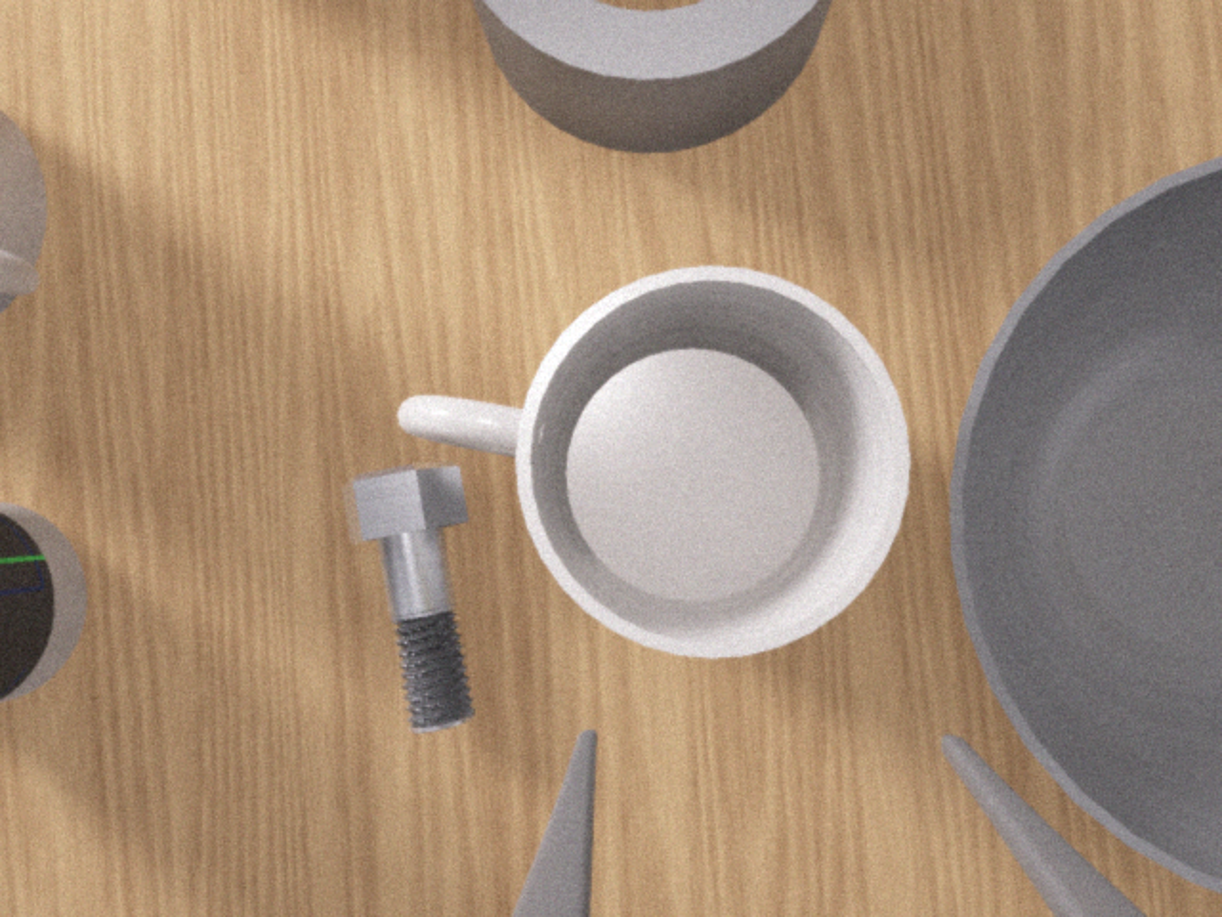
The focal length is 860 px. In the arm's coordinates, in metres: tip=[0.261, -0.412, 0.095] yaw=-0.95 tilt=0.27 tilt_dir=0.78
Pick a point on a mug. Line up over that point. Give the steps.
Mug: at (701, 459)
Where the gripper would land: (717, 639)
Error right in the image ≈ -0.006 m
Error up in the image ≈ 0.055 m
Image right, in the arm's axes = (cos(yaw), sin(yaw)) = (cos(-0.95), sin(-0.95)) = (0.582, -0.813)
Image up, in the arm's axes = (-sin(yaw), cos(yaw)) = (0.813, 0.582)
Move = error right × image right + error up × image up = -0.006 × (0.582, -0.813) + 0.055 × (0.813, 0.582) = (0.041, 0.037) m
Goal = tip + move = (0.261, -0.412) + (0.041, 0.037) = (0.302, -0.375) m
Length of the move = √(0.041² + 0.037²) = 0.055 m
Lined up already (within 0.02 m)? 0.055 ≥ 0.02, so no
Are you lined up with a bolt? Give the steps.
Bolt: at (417, 581)
Where the gripper would land: (717, 639)
Error right in the image ≈ -0.087 m
Error up in the image ≈ 0.018 m
Image right, in the arm's axes = (cos(yaw), sin(yaw)) = (cos(-0.95), sin(-0.95)) = (0.582, -0.813)
Image up, in the arm's axes = (-sin(yaw), cos(yaw)) = (0.813, 0.582)
Move = error right × image right + error up × image up = -0.087 × (0.582, -0.813) + 0.018 × (0.813, 0.582) = (-0.036, 0.081) m
Goal = tip + move = (0.261, -0.412) + (-0.036, 0.081) = (0.225, -0.331) m
Length of the move = √((-0.036)² + 0.081²) = 0.089 m
Lined up (within 0.02 m)? 0.089 ≥ 0.02, so no
